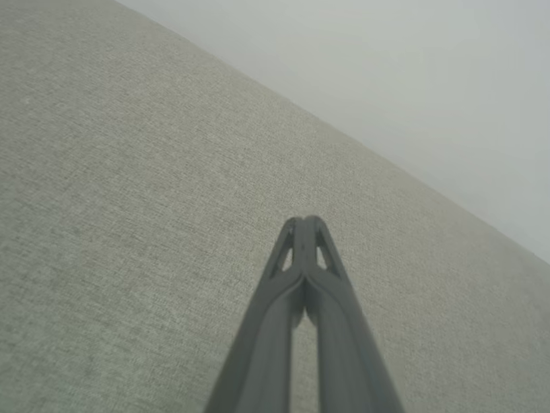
closest between the surface at x=462, y=93 and the surface at x=132, y=160: the surface at x=132, y=160
3D distance between the surface at x=132, y=160 and the surface at x=167, y=93: 3.9 inches
point-to-point distance the surface at x=15, y=175–the surface at x=36, y=61: 4.7 inches
farther of the surface at x=15, y=175 and the surface at x=36, y=61: the surface at x=36, y=61
the surface at x=96, y=232 range from camera: 7.7 inches
farther one between the surface at x=60, y=240 and the surface at x=167, y=93: the surface at x=167, y=93
